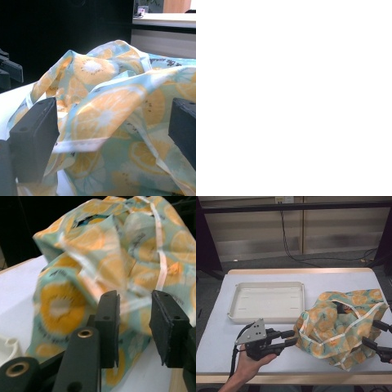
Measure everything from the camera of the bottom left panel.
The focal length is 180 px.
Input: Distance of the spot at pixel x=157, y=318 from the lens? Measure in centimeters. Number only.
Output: 8.8
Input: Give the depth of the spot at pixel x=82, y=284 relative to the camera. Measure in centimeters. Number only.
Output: 15.1
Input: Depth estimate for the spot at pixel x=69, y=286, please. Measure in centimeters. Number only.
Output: 15.5
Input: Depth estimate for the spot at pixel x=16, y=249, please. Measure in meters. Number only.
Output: 1.441
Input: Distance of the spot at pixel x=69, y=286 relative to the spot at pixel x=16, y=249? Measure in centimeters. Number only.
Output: 146.1
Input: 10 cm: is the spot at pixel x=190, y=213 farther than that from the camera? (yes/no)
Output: yes
